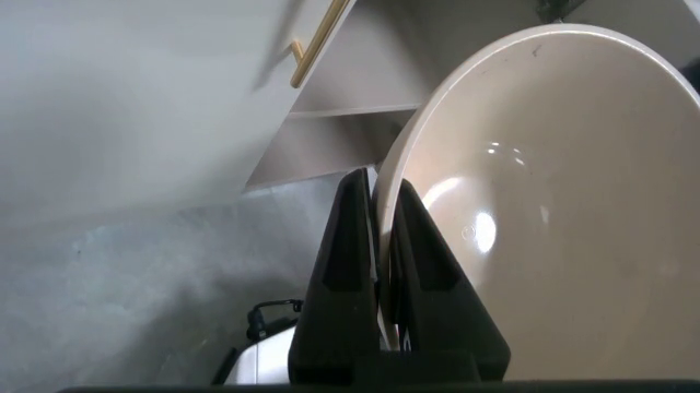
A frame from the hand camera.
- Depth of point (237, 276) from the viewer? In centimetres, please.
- 75.7 cm
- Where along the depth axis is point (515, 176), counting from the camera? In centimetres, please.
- 16.9 cm
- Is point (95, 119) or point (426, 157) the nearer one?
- point (426, 157)
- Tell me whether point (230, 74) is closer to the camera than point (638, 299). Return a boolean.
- false
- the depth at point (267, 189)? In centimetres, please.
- 84.8 cm
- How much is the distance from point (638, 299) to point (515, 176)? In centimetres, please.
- 7.1 cm
